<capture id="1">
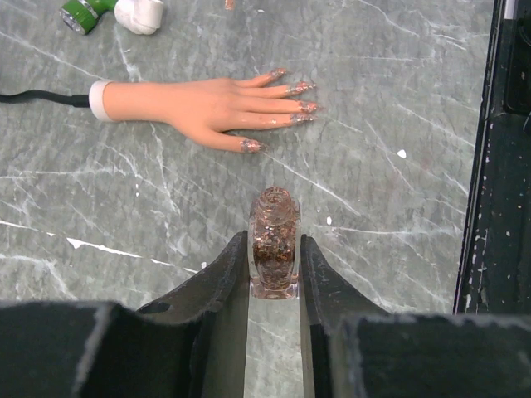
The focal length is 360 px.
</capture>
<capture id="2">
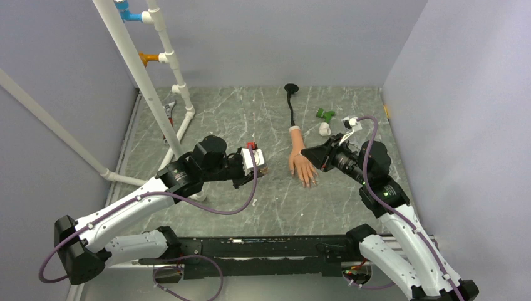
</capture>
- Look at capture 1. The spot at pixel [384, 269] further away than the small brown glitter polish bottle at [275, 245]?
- Yes.
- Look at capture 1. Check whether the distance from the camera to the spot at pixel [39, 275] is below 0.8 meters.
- Yes.
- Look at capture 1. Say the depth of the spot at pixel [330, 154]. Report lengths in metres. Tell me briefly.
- About 0.393 meters.
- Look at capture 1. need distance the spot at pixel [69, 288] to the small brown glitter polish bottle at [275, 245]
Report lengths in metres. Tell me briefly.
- They're about 0.378 meters apart.
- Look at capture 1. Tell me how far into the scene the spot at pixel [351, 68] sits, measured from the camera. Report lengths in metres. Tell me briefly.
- 0.416 meters or so.
